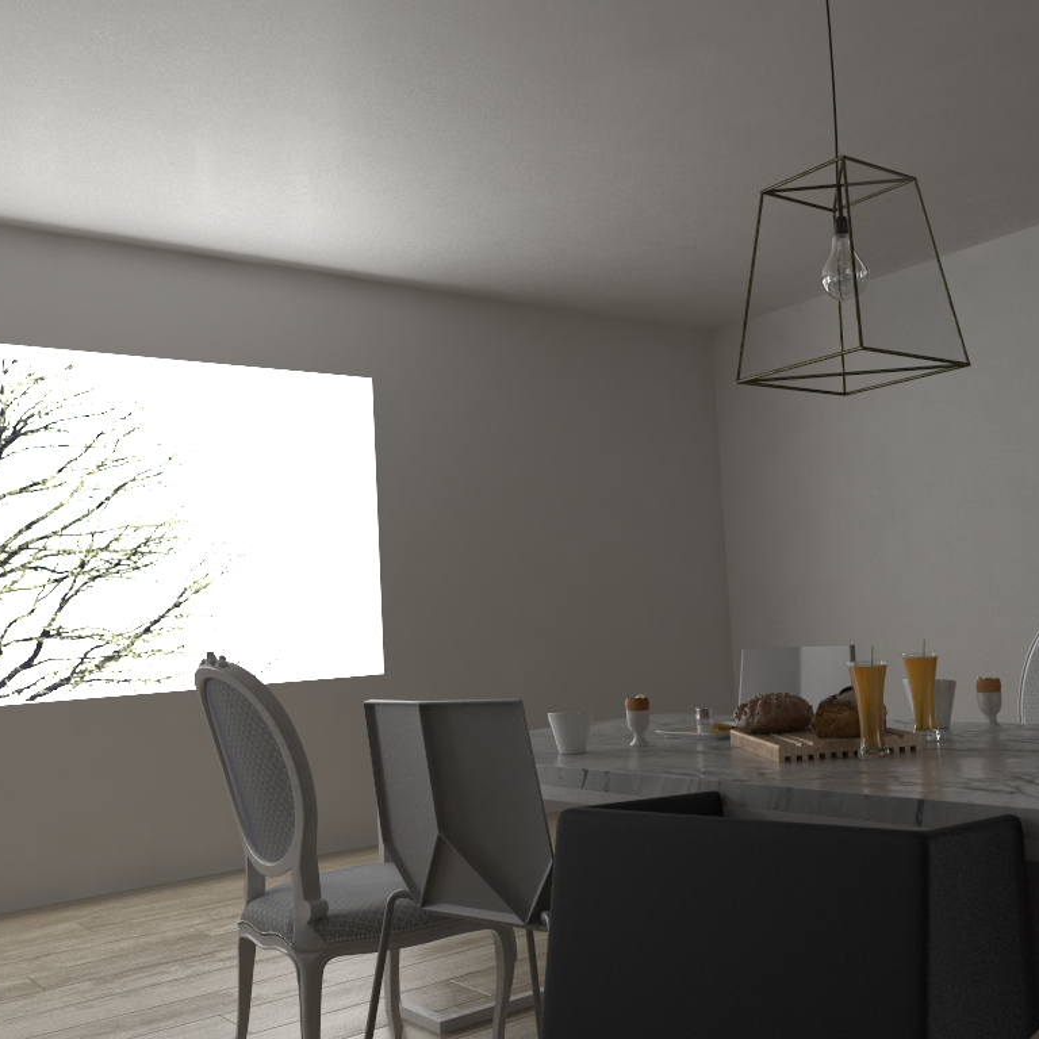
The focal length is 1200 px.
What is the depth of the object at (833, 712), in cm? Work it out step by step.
Opposite edges: (845, 686), (845, 738)
Real size ≈ 9.2 cm
Size in the image = 738 − 686 = 52 px
Distance from the camera = focal length × real size / size in the image = 1200 × 9.2 / 52 = 212.3 cm
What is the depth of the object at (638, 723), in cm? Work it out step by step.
Opposite edges: (636, 695), (640, 746)
Real size ≈ 10.7 cm
Size in the image = √((640 − 636)² + (746 − 695)²) = 51 px
Distance from the camera = focal length × real size / size in the image = 1200 × 10.7 / 51 = 251.8 cm
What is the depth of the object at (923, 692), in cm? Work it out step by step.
Opposite edges: (921, 648), (923, 736)
Real size ≈ 16.8 cm
Size in the image = √((923 − 921)² + (736 − 648)²) = 88 px
Distance from the camera = focal length × real size / size in the image = 1200 × 16.8 / 88 = 229.1 cm
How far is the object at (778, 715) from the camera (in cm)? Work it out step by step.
Opposite edges: (733, 716), (813, 709)
Real size ≈ 15.6 cm
Size in the image = √((813 − 733)² + (716 − 709)²) = 80 px
Distance from the camera = focal length × real size / size in the image = 1200 × 15.6 / 80 = 234.0 cm
